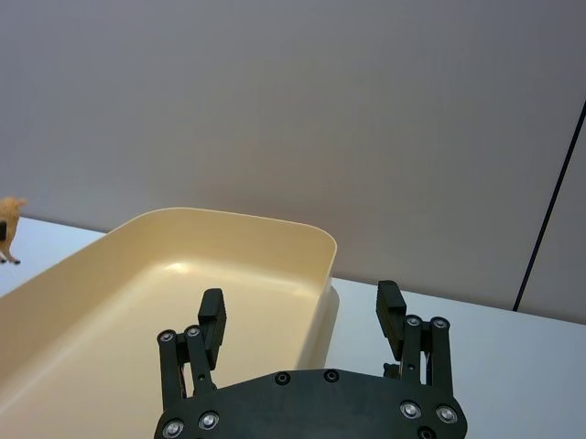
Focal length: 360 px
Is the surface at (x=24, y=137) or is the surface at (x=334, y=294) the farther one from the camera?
surface at (x=24, y=137)

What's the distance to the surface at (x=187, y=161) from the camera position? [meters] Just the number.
0.469

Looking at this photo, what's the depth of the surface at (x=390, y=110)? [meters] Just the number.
0.365

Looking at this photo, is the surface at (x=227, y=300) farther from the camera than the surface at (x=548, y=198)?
Yes

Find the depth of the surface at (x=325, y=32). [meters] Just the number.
0.352

